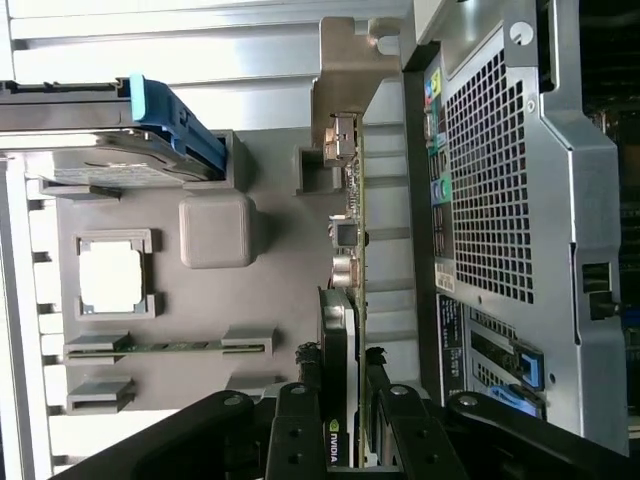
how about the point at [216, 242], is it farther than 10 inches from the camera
No

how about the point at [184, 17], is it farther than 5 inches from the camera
Yes

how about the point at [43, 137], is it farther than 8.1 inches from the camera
No

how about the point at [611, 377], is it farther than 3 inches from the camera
Yes

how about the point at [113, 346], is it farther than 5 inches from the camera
Yes

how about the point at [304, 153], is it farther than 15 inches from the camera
No

